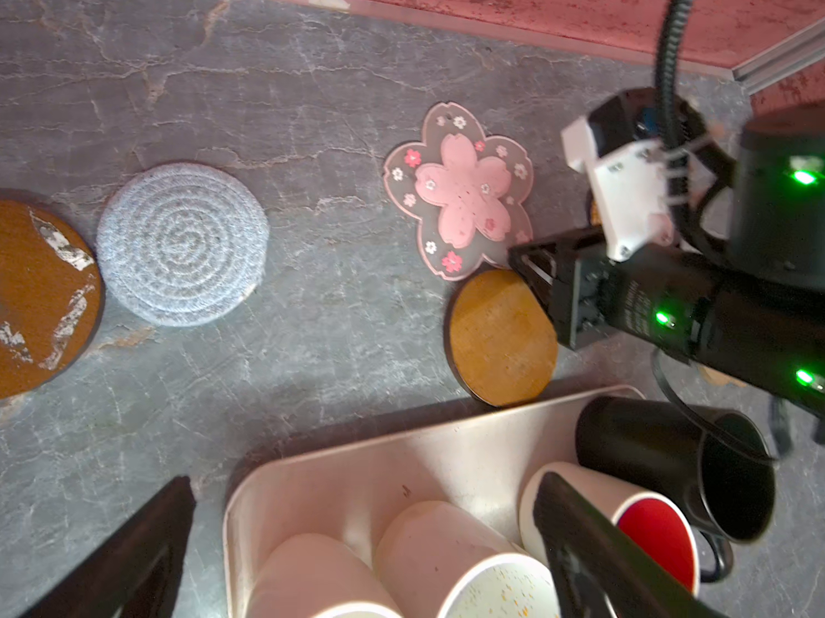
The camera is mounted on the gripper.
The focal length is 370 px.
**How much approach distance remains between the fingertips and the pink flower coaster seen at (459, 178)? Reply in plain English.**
In the pointing direction, the distance still to close between the jaws and the pink flower coaster seen at (459, 178) is 27.9 centimetres.

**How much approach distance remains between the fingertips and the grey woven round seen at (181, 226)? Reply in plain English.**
In the pointing direction, the distance still to close between the jaws and the grey woven round seen at (181, 226) is 18.2 centimetres.

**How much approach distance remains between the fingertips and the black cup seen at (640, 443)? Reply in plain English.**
In the pointing direction, the distance still to close between the jaws and the black cup seen at (640, 443) is 14.0 centimetres.

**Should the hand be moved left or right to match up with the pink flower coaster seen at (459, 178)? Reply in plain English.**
Relative to the end effector, the pink flower coaster seen at (459, 178) falls on the right.

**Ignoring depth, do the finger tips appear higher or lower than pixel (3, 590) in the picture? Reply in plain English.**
In the picture, the finger tips appear higher than pixel (3, 590).

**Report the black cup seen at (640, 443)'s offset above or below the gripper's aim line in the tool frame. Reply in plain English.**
In the gripper frame, the vertical correction needed to align with the black cup seen at (640, 443) is 14.3 centimetres down.

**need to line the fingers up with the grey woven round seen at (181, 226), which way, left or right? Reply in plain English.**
Relative to the end effector, the grey woven round seen at (181, 226) falls on the left.

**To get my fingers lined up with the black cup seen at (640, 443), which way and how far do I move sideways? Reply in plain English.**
Measured left/right from the fingertips, the black cup seen at (640, 443) sits 21.1 centimetres right.

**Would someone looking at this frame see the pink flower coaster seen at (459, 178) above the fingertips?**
Yes.

